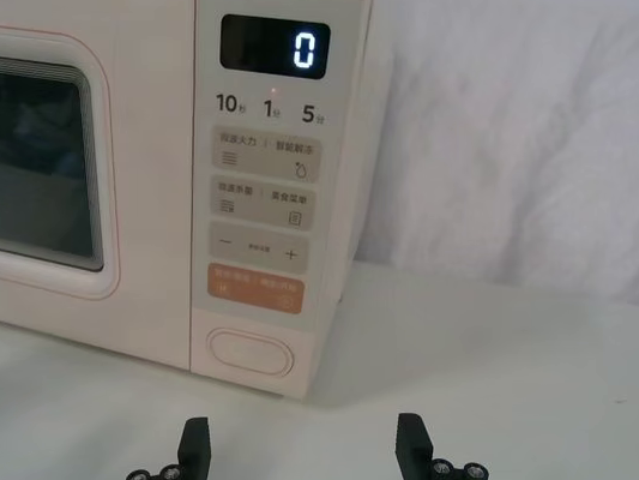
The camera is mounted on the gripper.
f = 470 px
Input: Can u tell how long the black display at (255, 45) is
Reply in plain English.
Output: In real life, the black display at (255, 45) is about 5.1 centimetres long.
